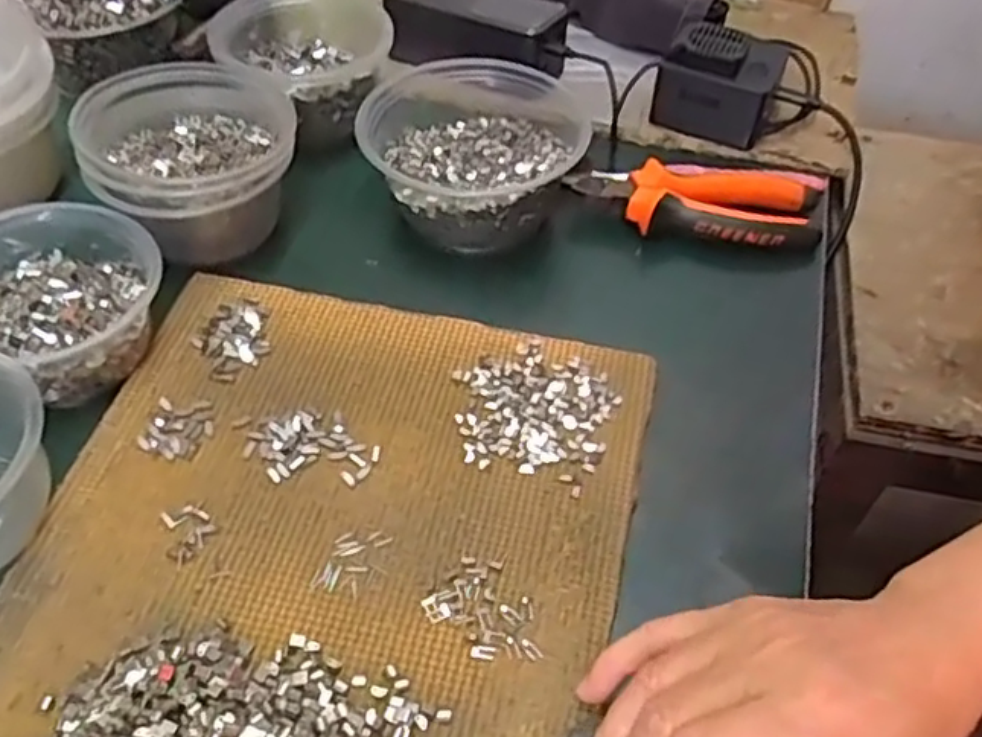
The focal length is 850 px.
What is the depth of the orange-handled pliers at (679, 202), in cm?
55.3
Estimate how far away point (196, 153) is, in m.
0.468
